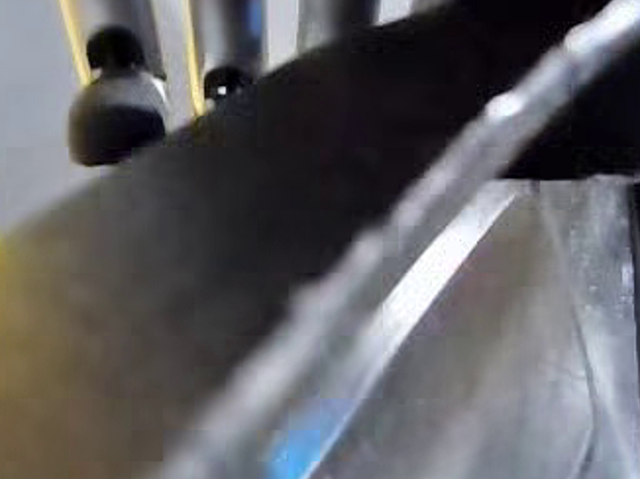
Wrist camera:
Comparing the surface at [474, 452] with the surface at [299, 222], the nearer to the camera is the surface at [299, 222].
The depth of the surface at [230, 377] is 0.047 m.
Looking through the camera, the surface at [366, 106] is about 0.062 m away.
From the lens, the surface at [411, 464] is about 0.110 m away.
